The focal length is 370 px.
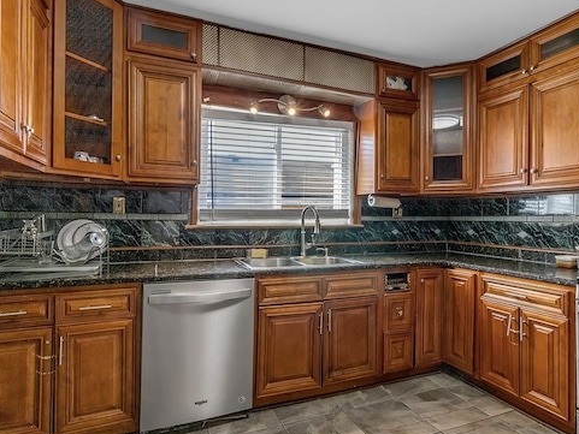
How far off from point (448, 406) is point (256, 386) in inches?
49.6

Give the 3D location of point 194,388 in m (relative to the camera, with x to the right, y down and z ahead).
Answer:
(-0.55, 1.00, 2.17)

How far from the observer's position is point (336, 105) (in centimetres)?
320

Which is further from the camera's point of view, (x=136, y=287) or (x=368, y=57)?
(x=368, y=57)

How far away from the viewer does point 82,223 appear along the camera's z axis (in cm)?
238

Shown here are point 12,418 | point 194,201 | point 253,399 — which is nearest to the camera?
point 12,418

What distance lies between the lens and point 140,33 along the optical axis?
233cm

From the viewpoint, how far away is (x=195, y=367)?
85.6 inches

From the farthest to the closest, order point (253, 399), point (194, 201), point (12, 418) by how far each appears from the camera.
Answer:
1. point (194, 201)
2. point (253, 399)
3. point (12, 418)

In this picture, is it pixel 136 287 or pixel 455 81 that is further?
pixel 455 81

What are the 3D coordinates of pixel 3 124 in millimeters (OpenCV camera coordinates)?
(-1048, -339, 1432)

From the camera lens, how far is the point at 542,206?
2731 mm

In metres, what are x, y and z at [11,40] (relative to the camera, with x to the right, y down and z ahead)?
(-1.08, -0.69, 1.52)

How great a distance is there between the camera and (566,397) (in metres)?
1.99

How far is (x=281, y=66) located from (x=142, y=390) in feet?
7.26

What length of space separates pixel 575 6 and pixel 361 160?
1.66 metres

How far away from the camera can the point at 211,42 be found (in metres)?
2.47

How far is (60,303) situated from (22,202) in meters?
0.84

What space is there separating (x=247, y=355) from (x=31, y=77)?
182 centimetres

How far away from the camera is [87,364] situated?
2.00 meters

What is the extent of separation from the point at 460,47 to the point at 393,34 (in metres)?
0.57

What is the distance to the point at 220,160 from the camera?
293cm

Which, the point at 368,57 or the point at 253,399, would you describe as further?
the point at 368,57
